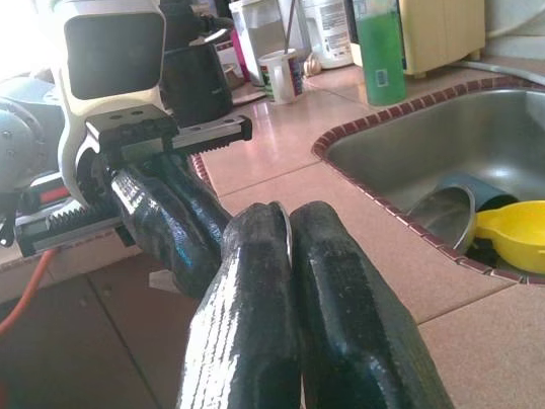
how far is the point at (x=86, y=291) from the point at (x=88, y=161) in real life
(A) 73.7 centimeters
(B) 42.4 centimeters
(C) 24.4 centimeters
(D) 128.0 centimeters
(A) 73.7 centimeters
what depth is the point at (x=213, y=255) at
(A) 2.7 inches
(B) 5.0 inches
(B) 5.0 inches
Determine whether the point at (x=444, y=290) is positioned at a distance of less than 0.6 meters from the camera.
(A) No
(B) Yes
(B) Yes
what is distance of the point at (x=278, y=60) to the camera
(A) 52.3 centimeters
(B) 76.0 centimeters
(B) 76.0 centimeters
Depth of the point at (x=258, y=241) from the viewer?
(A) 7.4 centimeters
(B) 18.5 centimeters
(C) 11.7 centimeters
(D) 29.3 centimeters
(A) 7.4 centimeters
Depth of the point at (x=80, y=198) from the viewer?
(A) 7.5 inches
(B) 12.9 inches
(A) 7.5 inches
